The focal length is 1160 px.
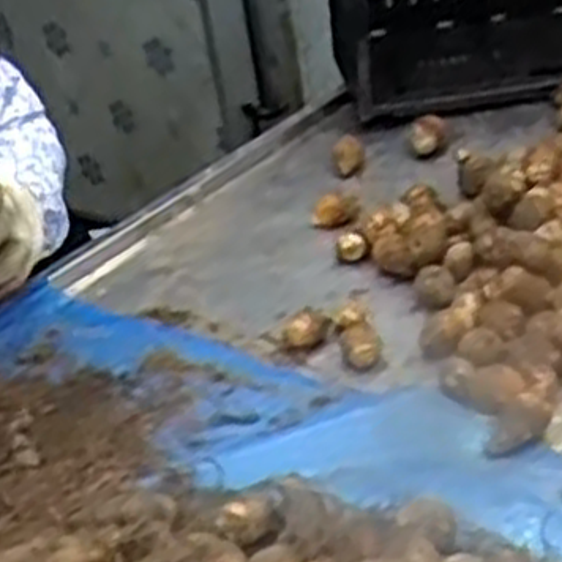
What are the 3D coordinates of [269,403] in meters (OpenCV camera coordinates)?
(-0.010, 0.107, 1.011)

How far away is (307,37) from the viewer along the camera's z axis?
7.776 ft

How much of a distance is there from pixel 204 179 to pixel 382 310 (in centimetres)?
33.5

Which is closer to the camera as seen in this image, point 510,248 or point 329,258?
point 510,248

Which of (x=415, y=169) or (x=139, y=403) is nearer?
(x=139, y=403)

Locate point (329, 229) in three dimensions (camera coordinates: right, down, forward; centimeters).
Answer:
(5.2, -5.5, 123.7)

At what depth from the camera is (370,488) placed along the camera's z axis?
2.965 feet

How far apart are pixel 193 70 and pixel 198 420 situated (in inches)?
59.21

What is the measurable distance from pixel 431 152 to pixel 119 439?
55.6 centimetres

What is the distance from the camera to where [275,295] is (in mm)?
1168

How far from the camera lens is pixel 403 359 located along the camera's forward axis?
1.05 meters

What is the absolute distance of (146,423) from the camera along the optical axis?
100.6 cm

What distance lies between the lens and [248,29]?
2.37 meters

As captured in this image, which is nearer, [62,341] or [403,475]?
[403,475]

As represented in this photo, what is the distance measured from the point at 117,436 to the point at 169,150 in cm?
161.5

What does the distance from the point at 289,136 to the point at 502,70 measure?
275mm

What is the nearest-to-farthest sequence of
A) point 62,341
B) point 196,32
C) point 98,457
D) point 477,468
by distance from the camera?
point 477,468 < point 98,457 < point 62,341 < point 196,32

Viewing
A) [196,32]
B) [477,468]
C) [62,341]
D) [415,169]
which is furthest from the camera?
[196,32]

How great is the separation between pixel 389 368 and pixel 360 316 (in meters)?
0.06

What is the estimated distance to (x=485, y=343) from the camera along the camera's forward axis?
1010 millimetres

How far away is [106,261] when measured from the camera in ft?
4.08

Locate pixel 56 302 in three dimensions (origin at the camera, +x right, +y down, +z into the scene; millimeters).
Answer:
(-223, 22, 1191)

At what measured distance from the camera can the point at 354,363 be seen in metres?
1.03
